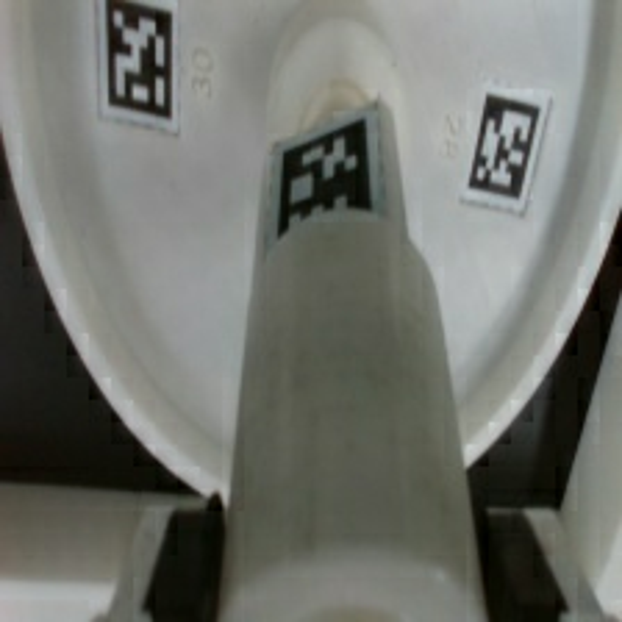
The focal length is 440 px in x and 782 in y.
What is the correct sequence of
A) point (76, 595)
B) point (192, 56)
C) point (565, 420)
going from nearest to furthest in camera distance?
point (192, 56), point (76, 595), point (565, 420)

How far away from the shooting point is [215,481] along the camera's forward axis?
0.576ft

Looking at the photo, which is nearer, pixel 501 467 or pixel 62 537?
pixel 62 537

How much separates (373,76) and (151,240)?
0.280 ft

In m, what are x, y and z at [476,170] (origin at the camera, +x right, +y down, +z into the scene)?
(0.058, -0.028, 0.160)

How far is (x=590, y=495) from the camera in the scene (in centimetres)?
19.3

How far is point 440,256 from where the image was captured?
6.65 inches

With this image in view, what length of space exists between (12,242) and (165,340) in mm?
57

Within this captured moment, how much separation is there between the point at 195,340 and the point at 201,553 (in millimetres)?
100

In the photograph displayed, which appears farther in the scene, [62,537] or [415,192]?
[62,537]

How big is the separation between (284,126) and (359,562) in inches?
4.15

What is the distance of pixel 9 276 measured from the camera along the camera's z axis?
16.4cm

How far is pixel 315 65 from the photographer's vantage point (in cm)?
14.5

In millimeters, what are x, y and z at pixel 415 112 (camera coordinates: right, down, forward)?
(35, -38, 152)

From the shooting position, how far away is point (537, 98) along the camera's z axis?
15.3cm

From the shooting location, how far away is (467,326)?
17.8 cm

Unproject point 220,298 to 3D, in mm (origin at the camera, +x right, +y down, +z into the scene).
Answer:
(-36, -2, 168)

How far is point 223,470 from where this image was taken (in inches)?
7.02

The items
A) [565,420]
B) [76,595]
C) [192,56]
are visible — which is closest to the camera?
[192,56]

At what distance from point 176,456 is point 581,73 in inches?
6.54

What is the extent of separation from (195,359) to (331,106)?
0.078 metres

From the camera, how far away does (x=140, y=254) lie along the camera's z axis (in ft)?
0.529

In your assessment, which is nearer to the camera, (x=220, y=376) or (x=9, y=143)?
(x=9, y=143)
